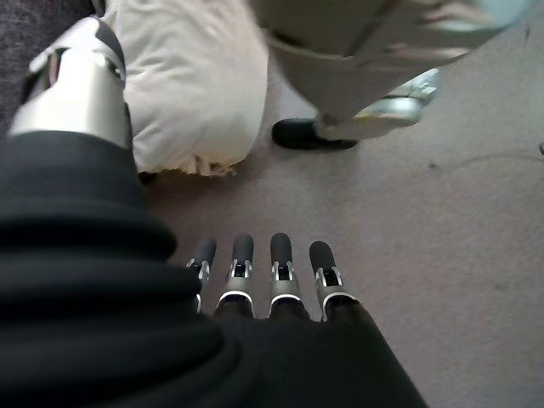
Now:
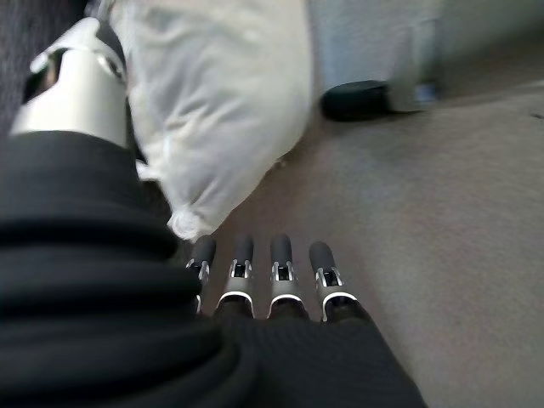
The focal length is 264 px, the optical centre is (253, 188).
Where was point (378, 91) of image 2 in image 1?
[318, 126]
